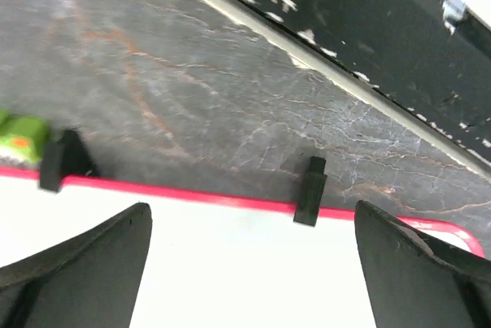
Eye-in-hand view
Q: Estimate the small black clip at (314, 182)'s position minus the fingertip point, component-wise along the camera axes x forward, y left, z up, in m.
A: 0.048, -0.035, 0.008
